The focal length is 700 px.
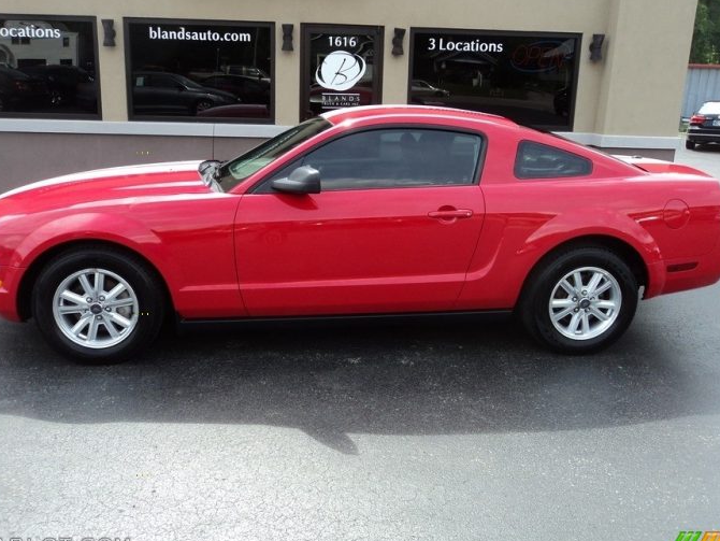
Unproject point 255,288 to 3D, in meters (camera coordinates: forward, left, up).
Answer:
(4.32, 0.65, -0.11)

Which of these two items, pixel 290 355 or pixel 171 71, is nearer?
pixel 290 355

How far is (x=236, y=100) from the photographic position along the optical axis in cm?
930

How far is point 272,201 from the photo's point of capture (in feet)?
14.0

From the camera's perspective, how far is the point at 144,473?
3.25 meters

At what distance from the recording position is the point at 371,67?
928 cm

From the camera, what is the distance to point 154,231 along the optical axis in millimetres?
4177

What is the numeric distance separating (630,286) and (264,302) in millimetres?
2401

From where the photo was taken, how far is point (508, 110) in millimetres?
9640

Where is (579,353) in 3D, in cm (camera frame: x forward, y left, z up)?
(478, -149, -56)

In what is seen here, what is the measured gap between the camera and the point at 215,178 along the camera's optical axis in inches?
186

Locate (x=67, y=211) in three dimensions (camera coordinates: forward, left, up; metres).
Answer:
(4.20, 1.76, 0.36)

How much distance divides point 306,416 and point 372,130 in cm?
184

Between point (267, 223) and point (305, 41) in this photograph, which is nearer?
point (267, 223)

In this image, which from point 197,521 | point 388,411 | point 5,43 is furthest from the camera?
point 5,43

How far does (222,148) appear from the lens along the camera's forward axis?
30.5ft

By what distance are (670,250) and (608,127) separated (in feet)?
16.9

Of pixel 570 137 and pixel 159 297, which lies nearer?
pixel 159 297

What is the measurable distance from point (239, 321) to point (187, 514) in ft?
5.30

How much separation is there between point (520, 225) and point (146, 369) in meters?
2.52

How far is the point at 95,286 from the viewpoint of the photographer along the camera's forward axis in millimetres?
4256

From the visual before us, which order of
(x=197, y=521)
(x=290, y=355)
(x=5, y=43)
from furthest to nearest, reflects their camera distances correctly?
(x=5, y=43), (x=290, y=355), (x=197, y=521)

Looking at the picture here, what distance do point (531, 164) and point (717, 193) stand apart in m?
1.32
